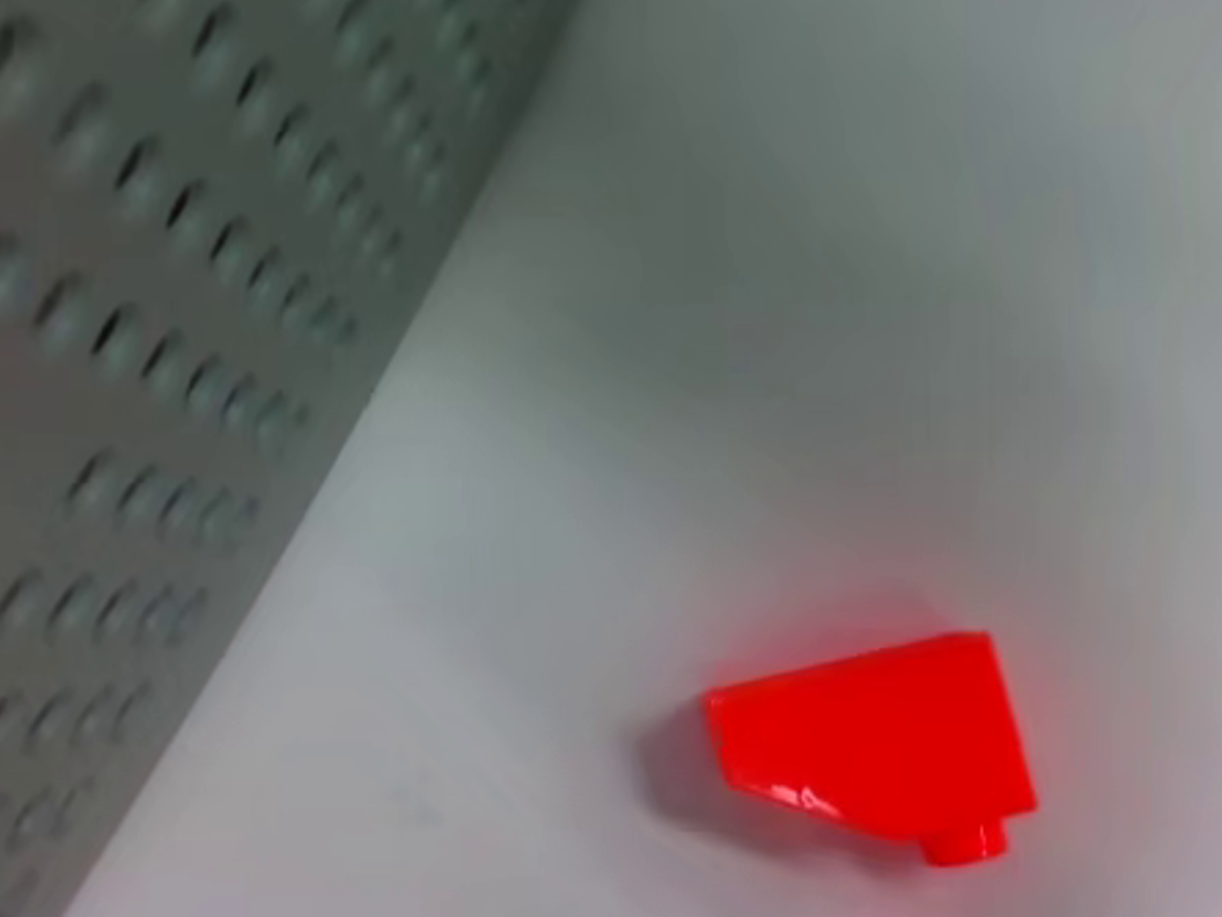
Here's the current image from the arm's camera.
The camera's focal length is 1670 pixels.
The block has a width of 0.019 m.
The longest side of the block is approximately 0.029 m.
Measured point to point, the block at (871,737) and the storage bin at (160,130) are 0.110 m apart.
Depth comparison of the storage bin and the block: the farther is the block.
